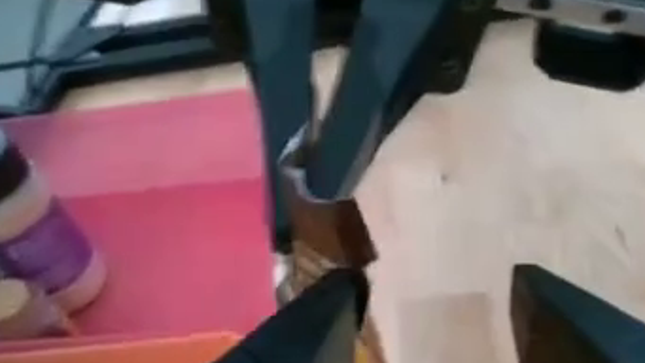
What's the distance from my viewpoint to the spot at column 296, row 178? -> Approximately 0.116 m
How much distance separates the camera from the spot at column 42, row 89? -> Approximately 0.565 m
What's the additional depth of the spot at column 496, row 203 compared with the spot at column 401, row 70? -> Approximately 0.242 m
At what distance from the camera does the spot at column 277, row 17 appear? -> Approximately 0.132 m
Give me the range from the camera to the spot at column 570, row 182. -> Approximately 0.370 m
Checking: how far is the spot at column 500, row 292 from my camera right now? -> Approximately 0.324 m
